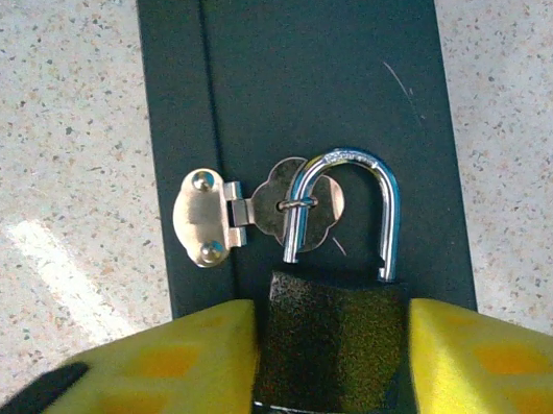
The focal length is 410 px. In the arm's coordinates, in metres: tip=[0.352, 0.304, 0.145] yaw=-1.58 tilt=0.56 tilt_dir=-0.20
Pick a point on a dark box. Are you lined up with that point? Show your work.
Dark box: at (304, 39)
Going straight down, the gripper lands at: (332, 319)
Error right in the image ≈ -0.007 m
Error up in the image ≈ 0.069 m
Image right, in the arm's axes = (cos(yaw), sin(yaw)) = (cos(-1.58), sin(-1.58)) = (-0.009, -1.000)
Image up, in the arm's axes = (-sin(yaw), cos(yaw)) = (1.000, -0.009)
Move = error right × image right + error up × image up = -0.007 × (-0.009, -1.000) + 0.069 × (1.000, -0.009) = (0.069, 0.006) m
Target = tip + move = (0.352, 0.304) + (0.069, 0.006) = (0.421, 0.310) m
Distance to move = √(0.069² + 0.006²) = 0.069 m
Lined up (within 0.02 m)? 0.069 ≥ 0.02, so no
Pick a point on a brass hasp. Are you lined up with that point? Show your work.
Brass hasp: at (216, 218)
Going straight down, the gripper lands at: (332, 319)
Error right in the image ≈ -0.027 m
Error up in the image ≈ 0.024 m
Image right, in the arm's axes = (cos(yaw), sin(yaw)) = (cos(-1.58), sin(-1.58)) = (-0.009, -1.000)
Image up, in the arm's axes = (-sin(yaw), cos(yaw)) = (1.000, -0.009)
Move = error right × image right + error up × image up = -0.027 × (-0.009, -1.000) + 0.024 × (1.000, -0.009) = (0.024, 0.027) m
Target = tip + move = (0.352, 0.304) + (0.024, 0.027) = (0.376, 0.331) m
Distance to move = √(0.024² + 0.027²) = 0.036 m
Lined up (within 0.02 m)? 0.036 ≥ 0.02, so no
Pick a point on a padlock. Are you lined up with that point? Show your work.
Padlock: at (335, 295)
Going straight down, the gripper lands at: (332, 319)
Error right in the image ≈ 0.000 m
Error up in the image ≈ 0.007 m
Image right, in the arm's axes = (cos(yaw), sin(yaw)) = (cos(-1.58), sin(-1.58)) = (-0.009, -1.000)
Image up, in the arm's axes = (-sin(yaw), cos(yaw)) = (1.000, -0.009)
Move = error right × image right + error up × image up = 0.000 × (-0.009, -1.000) + 0.007 × (1.000, -0.009) = (0.007, 0.000) m
Target = tip + move = (0.352, 0.304) + (0.007, 0.000) = (0.359, 0.304) m
Distance to move = √(0.007² + 0.000²) = 0.007 m
Lined up (within 0.02 m)? 0.007 < 0.02, so yes
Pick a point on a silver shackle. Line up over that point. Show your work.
Silver shackle: at (390, 205)
Going straight down, the gripper lands at: (332, 319)
Error right in the image ≈ 0.014 m
Error up in the image ≈ 0.026 m
Image right, in the arm's axes = (cos(yaw), sin(yaw)) = (cos(-1.58), sin(-1.58)) = (-0.009, -1.000)
Image up, in the arm's axes = (-sin(yaw), cos(yaw)) = (1.000, -0.009)
Move = error right × image right + error up × image up = 0.014 × (-0.009, -1.000) + 0.026 × (1.000, -0.009) = (0.026, -0.014) m
Target = tip + move = (0.352, 0.304) + (0.026, -0.014) = (0.378, 0.290) m
Distance to move = √(0.026² + (-0.014)²) = 0.030 m
Lined up already (within 0.02 m)? 0.030 ≥ 0.02, so no
